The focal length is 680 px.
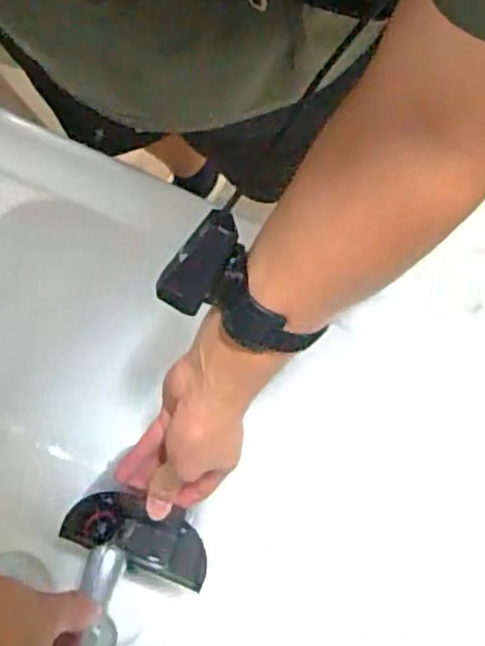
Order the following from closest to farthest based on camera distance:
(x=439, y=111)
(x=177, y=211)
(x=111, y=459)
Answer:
(x=439, y=111), (x=177, y=211), (x=111, y=459)

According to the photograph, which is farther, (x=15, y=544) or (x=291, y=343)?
(x=15, y=544)

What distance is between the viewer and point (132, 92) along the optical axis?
0.449 m

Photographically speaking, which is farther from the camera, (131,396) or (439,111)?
(131,396)

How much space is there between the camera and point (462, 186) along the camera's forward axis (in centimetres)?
33.3

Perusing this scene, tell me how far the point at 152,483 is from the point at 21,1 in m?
0.374

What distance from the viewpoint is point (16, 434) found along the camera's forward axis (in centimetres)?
72.4

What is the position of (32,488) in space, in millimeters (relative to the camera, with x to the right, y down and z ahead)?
(-215, 165, 718)

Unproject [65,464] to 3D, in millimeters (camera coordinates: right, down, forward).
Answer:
(-188, 145, 739)

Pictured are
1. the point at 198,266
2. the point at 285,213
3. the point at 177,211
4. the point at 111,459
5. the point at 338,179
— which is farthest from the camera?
the point at 111,459

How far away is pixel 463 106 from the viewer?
0.309 meters

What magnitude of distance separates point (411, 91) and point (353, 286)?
121 millimetres

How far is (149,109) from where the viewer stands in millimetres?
477

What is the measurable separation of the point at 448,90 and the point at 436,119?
0.015 m

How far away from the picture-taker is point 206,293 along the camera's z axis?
459mm

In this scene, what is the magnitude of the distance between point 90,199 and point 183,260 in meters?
0.283

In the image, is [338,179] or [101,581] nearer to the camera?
[338,179]

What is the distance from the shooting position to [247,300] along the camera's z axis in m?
0.453

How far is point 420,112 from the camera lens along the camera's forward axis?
1.061 feet

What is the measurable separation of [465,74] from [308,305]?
0.165 meters

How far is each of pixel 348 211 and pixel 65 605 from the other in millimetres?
286

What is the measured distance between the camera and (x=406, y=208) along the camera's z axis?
1.154 ft

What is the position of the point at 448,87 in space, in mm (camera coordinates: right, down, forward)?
(98, -112, 310)
